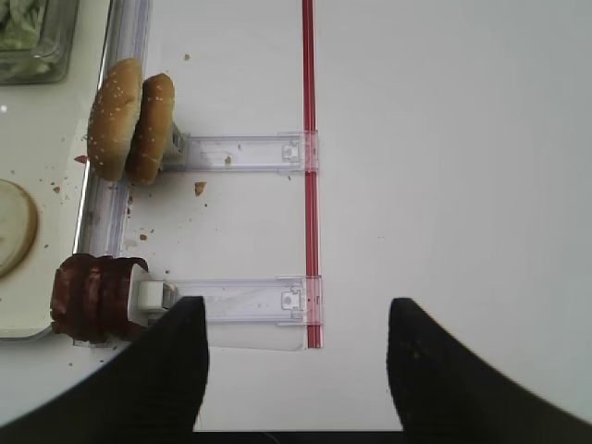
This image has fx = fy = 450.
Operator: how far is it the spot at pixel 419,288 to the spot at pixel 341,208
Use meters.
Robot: 0.091 m
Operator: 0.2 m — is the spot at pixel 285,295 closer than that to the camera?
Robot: no
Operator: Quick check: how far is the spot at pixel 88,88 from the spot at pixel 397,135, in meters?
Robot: 0.290 m
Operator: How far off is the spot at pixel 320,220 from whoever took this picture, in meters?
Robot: 0.384 m
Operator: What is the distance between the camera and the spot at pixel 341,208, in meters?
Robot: 0.387 m
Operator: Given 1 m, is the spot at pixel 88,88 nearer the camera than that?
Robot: yes
